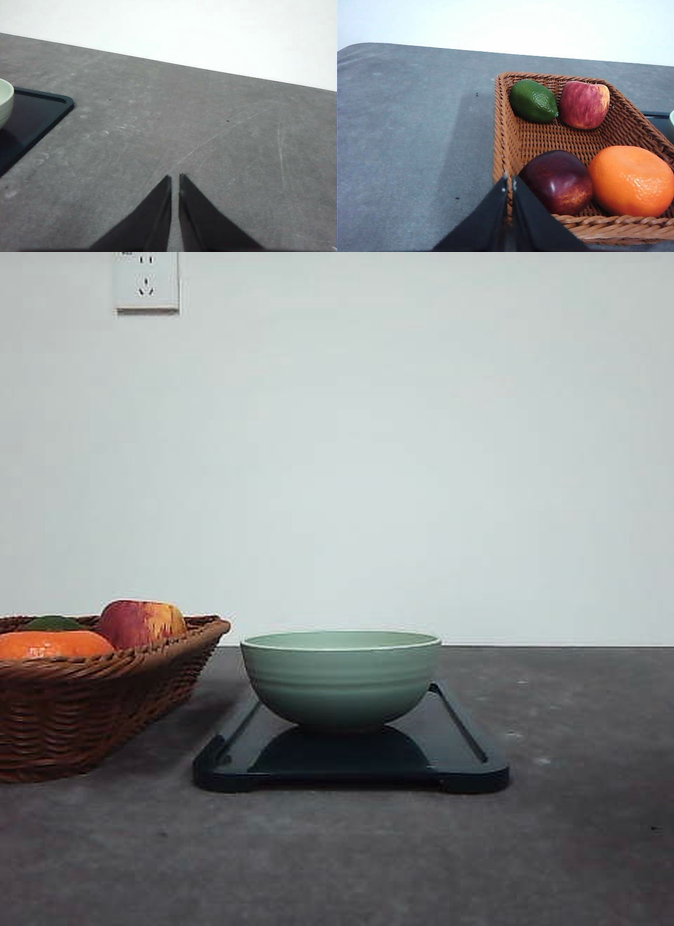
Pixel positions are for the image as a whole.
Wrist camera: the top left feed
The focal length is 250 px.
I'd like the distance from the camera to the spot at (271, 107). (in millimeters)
541 millimeters
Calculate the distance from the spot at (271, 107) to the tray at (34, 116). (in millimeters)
462 millimeters
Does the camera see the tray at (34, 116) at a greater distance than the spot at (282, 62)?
no
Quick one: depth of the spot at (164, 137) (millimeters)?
388 millimeters
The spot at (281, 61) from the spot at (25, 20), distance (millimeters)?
734 millimeters
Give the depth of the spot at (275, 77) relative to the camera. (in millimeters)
696 millimeters
